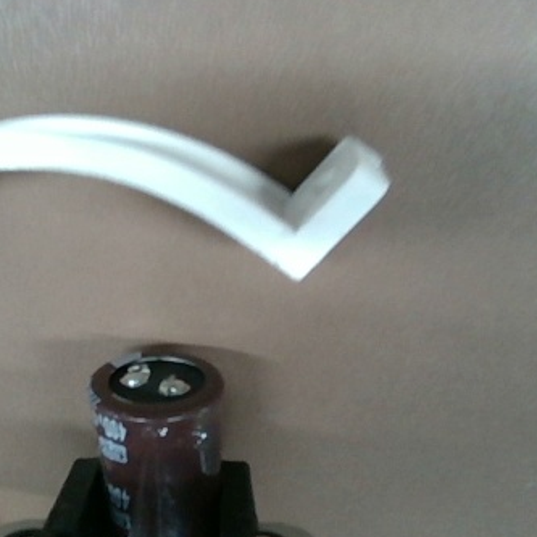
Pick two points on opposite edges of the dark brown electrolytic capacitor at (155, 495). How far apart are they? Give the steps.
Real size ~ 2.4 cm
Edges: (108, 495), (216, 495)
Size in the image = 216 - 108 = 108 px
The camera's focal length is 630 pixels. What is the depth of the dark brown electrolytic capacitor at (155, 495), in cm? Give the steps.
Distance from the camera = focal length * real size / size in the image = 630 * 2.4 / 108 = 14.0 cm
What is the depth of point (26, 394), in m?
0.16
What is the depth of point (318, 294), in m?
0.15
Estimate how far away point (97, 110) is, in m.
0.14
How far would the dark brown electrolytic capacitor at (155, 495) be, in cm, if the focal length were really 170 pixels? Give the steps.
Distance from the camera = focal length * real size / size in the image = 170 * 2.4 / 108 = 3.8 cm
